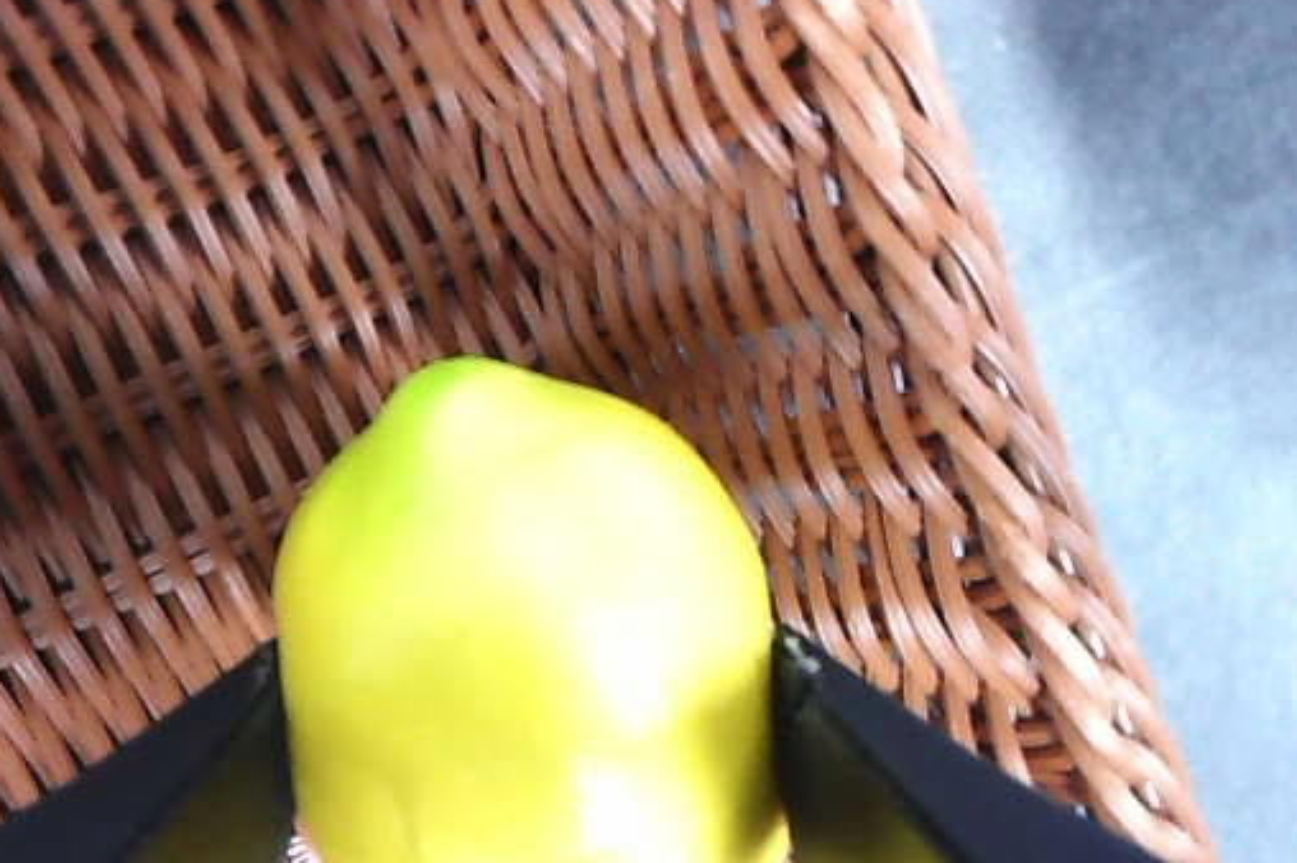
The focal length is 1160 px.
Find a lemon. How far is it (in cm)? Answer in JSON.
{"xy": [524, 601], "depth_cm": 10.6}
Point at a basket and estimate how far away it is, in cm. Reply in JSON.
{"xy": [246, 121], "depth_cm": 15.5}
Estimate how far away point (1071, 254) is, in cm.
20.3
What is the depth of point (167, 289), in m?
0.155
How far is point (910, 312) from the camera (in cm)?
12.7
